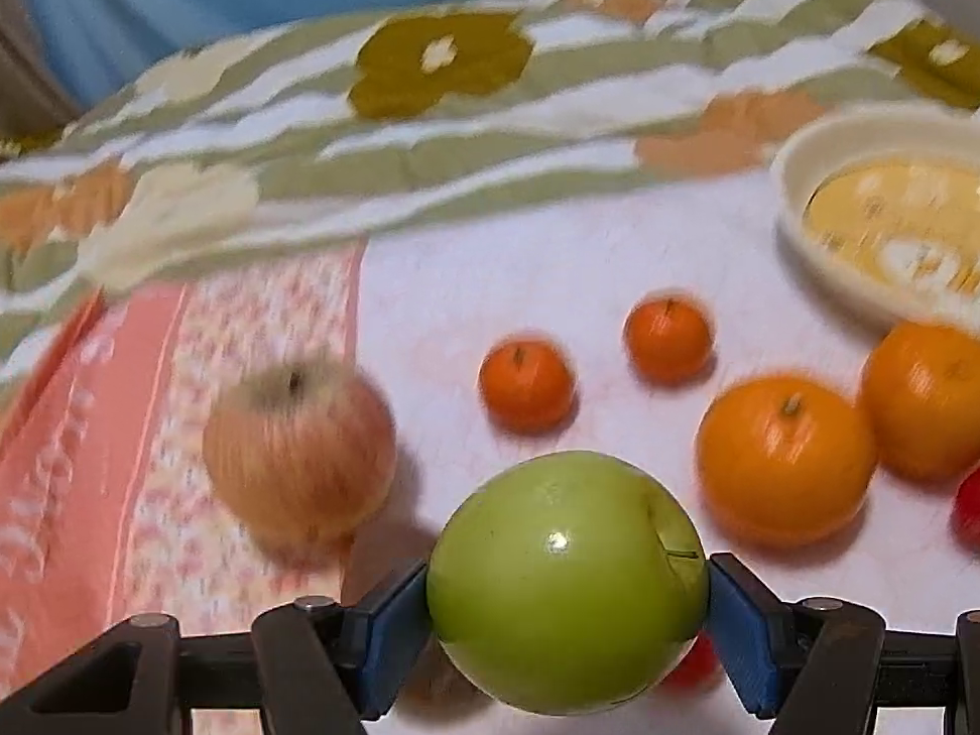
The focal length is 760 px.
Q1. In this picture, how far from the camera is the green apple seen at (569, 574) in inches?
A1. 4.8 in

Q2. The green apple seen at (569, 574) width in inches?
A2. 2.0 in

